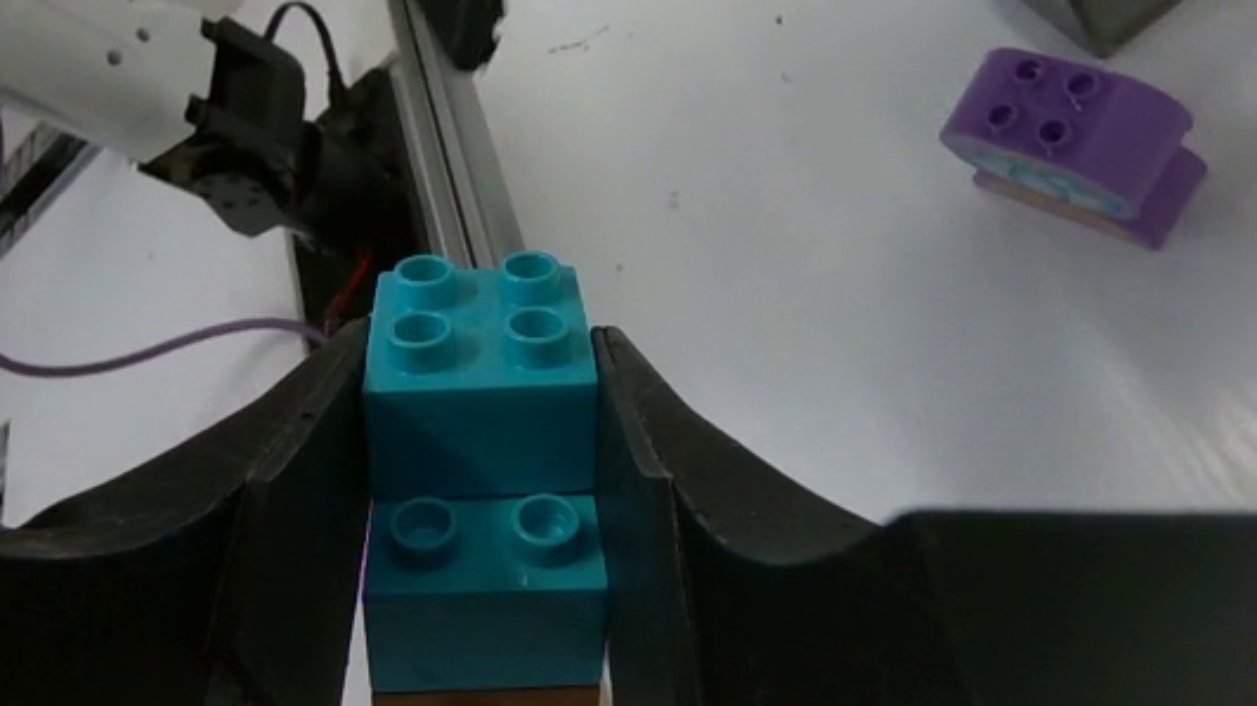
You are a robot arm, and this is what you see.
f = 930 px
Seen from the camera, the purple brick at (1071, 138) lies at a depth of 26.6 cm.
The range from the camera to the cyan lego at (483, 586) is 11.6 cm.
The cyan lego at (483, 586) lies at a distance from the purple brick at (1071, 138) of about 23.3 cm.
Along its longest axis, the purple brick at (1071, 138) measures 7.7 cm.
